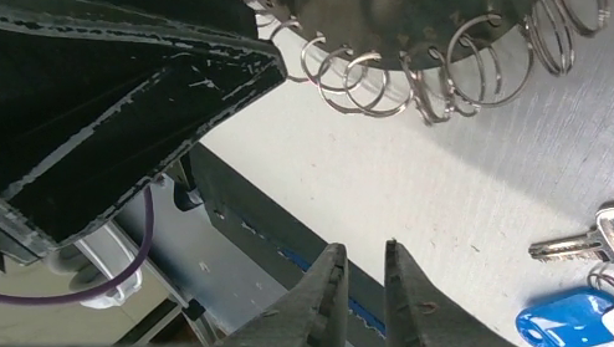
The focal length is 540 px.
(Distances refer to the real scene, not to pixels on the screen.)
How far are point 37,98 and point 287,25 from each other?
0.085 meters

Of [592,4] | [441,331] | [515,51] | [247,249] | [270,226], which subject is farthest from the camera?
[247,249]

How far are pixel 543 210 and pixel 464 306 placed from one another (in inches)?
3.47

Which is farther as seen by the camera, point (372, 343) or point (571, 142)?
point (372, 343)

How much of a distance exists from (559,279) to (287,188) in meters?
0.155

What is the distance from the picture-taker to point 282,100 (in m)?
0.233

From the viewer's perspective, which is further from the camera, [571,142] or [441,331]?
[571,142]

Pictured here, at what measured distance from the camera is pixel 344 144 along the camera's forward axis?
0.718ft

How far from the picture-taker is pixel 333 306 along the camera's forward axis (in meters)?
0.097

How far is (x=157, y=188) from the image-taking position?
0.518m

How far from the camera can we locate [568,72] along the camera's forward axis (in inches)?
4.83

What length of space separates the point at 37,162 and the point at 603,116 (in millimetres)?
135

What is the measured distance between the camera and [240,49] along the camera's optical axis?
14.4cm

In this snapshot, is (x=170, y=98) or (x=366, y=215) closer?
(x=170, y=98)

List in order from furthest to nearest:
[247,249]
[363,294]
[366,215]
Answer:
[247,249] → [363,294] → [366,215]

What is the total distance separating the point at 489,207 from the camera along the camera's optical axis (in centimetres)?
17.6

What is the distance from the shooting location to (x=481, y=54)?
0.138m

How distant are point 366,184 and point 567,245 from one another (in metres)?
0.091

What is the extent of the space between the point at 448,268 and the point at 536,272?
4.7 cm

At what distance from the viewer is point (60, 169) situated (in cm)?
13.9

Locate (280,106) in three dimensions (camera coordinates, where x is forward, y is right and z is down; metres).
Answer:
(0.238, -0.011, -0.030)

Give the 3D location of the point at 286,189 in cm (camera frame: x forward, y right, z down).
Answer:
(29.3, -1.1, 0.8)

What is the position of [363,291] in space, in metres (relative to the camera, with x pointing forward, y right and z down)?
(0.313, 0.033, 0.069)
